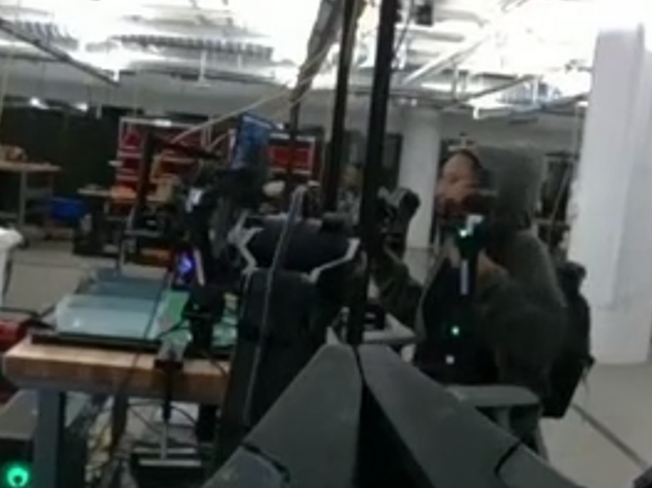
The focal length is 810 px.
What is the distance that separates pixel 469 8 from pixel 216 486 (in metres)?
5.676

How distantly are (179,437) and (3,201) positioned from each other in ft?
11.171

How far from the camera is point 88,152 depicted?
548.9cm

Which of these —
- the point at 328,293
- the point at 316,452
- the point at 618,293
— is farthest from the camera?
the point at 618,293

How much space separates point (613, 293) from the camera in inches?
205.85

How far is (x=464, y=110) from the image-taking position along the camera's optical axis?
554.9 cm

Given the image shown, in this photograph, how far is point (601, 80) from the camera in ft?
16.984

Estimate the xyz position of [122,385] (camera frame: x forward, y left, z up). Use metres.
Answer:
(1.704, 0.438, -0.303)

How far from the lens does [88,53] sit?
5.372 metres

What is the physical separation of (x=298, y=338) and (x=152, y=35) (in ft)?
16.890

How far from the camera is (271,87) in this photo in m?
5.494

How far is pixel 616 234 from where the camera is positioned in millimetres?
5178

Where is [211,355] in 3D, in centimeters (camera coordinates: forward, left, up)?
(185.3, 26.6, -25.8)

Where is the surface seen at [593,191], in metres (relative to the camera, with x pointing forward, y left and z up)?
(5.249, -1.714, 0.335)

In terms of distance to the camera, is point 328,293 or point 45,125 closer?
point 328,293

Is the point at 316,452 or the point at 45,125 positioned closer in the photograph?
the point at 316,452

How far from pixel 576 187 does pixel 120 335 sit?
4.129 m

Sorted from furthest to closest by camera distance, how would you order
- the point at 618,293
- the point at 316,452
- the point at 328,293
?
1. the point at 618,293
2. the point at 328,293
3. the point at 316,452

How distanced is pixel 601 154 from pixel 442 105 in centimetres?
108.4

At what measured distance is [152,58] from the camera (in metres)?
5.404

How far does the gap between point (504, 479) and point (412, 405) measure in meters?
0.018

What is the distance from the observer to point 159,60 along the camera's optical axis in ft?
17.762
